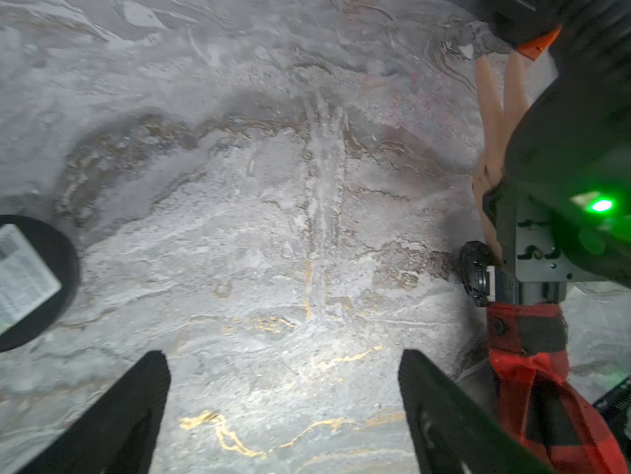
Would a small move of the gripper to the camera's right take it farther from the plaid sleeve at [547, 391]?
no
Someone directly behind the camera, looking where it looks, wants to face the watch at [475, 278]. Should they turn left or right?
right
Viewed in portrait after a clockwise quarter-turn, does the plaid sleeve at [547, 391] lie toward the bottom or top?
bottom
